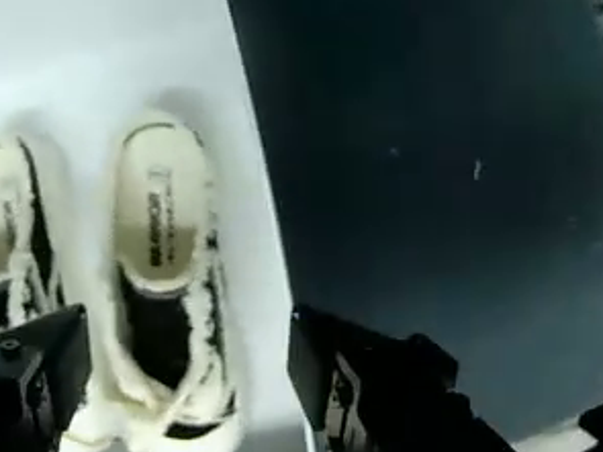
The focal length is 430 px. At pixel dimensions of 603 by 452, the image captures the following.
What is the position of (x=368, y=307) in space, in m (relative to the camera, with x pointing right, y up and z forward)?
(0.053, -0.062, 0.325)

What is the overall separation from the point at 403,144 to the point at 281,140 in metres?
0.094

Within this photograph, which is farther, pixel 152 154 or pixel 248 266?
pixel 248 266

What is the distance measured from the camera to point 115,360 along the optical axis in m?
0.235

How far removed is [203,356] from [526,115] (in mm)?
313

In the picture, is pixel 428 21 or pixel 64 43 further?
pixel 428 21

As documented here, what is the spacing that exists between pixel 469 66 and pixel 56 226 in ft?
1.140

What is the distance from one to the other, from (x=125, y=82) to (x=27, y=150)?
92 mm

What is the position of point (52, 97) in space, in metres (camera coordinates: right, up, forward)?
(-0.197, 0.101, 0.292)

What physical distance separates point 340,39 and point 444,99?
9.5 cm

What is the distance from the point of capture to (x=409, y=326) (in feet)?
1.081

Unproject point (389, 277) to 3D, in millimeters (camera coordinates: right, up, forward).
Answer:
(68, -39, 325)

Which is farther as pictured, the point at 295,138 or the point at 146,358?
the point at 295,138

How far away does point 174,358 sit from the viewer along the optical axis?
0.244 m

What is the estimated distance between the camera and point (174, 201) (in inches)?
11.01

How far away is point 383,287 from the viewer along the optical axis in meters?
0.325

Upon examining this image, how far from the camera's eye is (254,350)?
317 millimetres

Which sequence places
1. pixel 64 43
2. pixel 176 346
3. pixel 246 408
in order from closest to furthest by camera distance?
pixel 176 346
pixel 64 43
pixel 246 408

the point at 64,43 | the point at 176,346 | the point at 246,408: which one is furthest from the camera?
the point at 246,408

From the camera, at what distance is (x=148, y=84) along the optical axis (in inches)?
11.77

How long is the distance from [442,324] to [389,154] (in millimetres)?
141

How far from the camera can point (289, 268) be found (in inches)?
12.50

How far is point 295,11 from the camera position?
308mm
